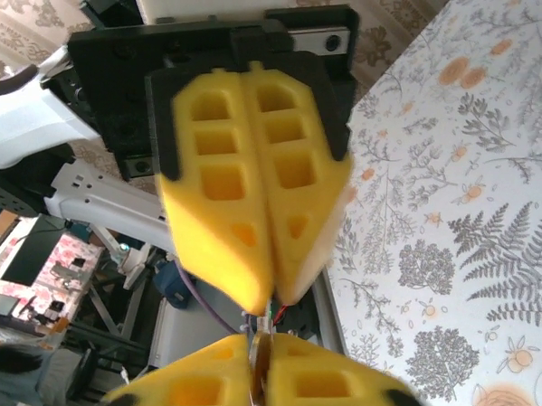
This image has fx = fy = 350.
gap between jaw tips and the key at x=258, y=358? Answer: 1.6 cm.
